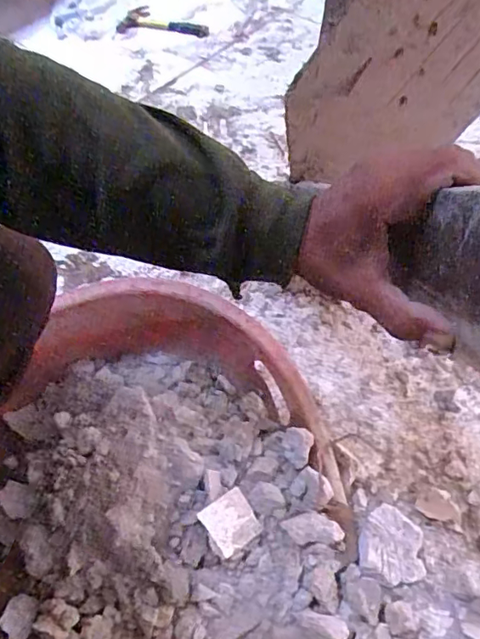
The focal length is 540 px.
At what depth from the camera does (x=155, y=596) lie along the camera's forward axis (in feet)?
1.817

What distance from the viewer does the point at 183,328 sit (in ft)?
2.164

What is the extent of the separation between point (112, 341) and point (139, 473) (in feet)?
0.637

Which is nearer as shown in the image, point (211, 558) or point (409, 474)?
point (211, 558)

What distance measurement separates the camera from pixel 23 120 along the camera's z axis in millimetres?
341

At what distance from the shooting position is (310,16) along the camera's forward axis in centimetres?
123.0

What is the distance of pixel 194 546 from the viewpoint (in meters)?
0.564

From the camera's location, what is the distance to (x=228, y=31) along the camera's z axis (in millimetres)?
1249

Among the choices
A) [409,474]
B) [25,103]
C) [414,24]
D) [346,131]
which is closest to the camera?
[25,103]

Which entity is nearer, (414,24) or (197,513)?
(414,24)

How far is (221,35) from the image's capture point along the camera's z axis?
4.090 ft

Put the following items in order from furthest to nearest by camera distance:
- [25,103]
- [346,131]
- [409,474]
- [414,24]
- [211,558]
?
[409,474] → [211,558] → [346,131] → [414,24] → [25,103]

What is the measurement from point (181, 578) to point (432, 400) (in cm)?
37.4

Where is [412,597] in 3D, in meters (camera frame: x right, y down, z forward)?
(0.183, 0.296, 0.560)

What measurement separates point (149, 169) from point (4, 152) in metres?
0.102

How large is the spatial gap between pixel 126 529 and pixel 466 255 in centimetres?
44.1

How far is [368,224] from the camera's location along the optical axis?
0.292m

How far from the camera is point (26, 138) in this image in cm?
34.9

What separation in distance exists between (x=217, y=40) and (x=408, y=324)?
1.135m

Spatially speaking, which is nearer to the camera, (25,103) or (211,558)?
(25,103)

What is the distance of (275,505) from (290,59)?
0.953m

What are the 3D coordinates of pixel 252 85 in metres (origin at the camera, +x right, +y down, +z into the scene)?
(0.026, -0.475, 1.092)

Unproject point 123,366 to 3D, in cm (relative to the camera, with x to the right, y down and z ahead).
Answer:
(-14.9, 6.1, 69.4)
